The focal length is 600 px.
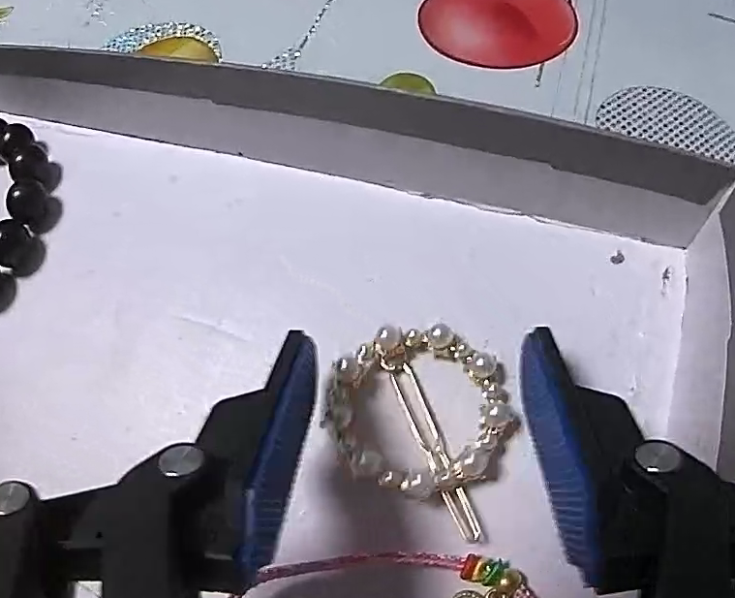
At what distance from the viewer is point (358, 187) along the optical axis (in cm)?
15.7

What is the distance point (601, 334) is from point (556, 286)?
0.016 meters

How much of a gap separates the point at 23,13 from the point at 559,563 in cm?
30.2

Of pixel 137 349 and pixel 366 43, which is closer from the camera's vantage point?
pixel 137 349

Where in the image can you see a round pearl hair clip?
(420, 410)

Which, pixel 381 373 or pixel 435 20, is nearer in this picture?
pixel 381 373

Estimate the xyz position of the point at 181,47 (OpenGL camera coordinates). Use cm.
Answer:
(-7.0, 8.9, -19.7)

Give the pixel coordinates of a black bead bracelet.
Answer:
[18, 197]

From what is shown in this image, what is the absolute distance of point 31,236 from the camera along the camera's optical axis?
16.9 centimetres

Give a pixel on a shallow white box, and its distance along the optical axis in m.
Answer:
(323,110), 0.137 m

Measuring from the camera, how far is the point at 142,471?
8.0 cm

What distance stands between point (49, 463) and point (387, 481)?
3.56 inches

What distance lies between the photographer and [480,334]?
0.138 metres

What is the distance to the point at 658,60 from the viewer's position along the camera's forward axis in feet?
0.542

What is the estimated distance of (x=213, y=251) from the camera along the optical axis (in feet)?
0.516

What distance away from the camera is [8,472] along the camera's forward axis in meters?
0.141

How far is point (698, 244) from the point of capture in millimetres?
125

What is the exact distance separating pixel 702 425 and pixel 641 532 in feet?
0.155

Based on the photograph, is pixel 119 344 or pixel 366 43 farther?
pixel 366 43

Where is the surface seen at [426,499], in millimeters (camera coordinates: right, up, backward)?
(12, -45, -126)
